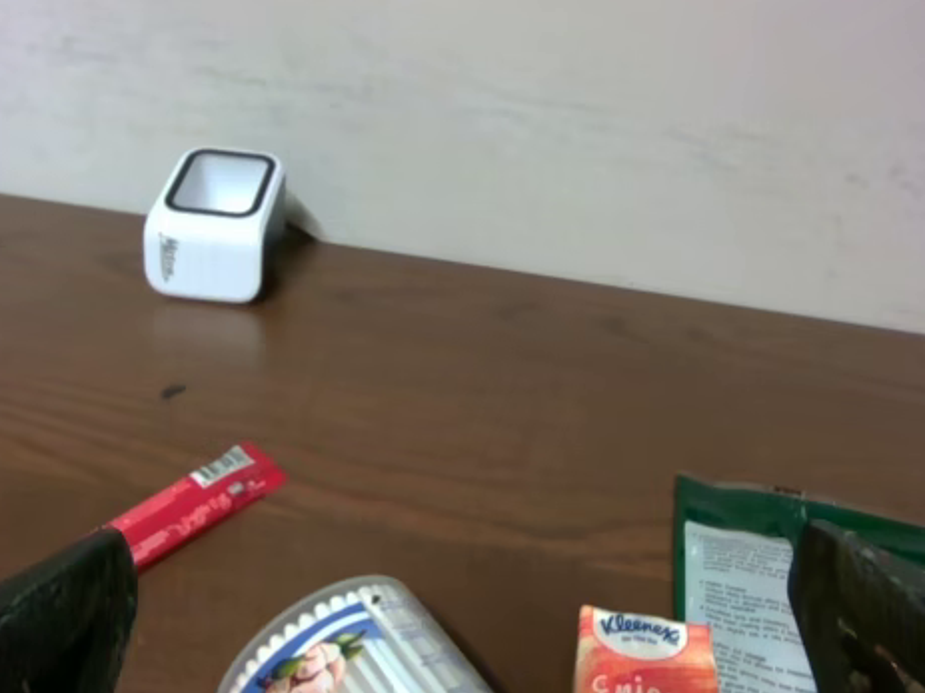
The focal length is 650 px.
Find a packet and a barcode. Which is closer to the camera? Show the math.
Packet: pixel (646, 666), depth ≈ 23.6 cm
Barcode: pixel (232, 460), depth ≈ 33.9 cm
Depths: 23.6 < 33.9
Answer: packet
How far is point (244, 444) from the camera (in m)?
0.367
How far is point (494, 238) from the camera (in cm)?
61.1
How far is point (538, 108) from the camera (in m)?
0.551
